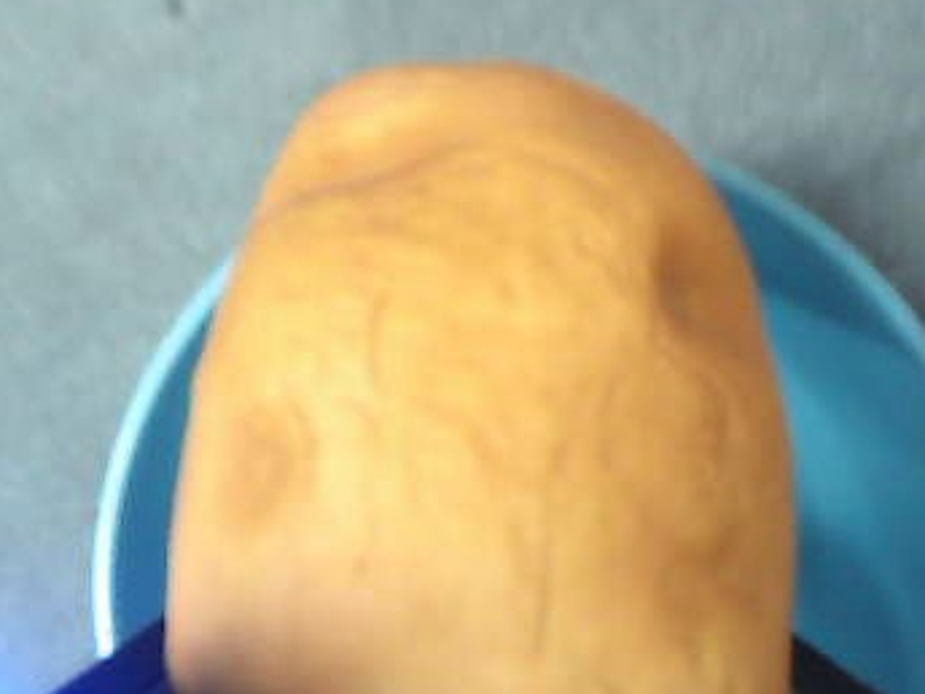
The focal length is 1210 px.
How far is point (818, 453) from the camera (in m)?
0.193
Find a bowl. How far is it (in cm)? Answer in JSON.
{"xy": [891, 450], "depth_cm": 17.3}
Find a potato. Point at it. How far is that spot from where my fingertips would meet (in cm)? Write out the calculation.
Where the fingertips would meet: at (480, 625), depth ~ 13.4 cm
Potato: at (488, 531), depth ~ 8.4 cm
Ahead = object depth - fingertip depth = 8.4 - 13.4 = -5.0 cm
Right of the fingertips ~ 0.1 cm
Down from the fingertips ~ -1.6 cm
Straight-line distance = sqrt(ahead**2 + right**2 + down**2) = sqrt((-5.0)**2 + 0.1**2 + (-1.6)**2) = 5.3 cm
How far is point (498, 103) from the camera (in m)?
0.103
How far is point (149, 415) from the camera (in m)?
0.170
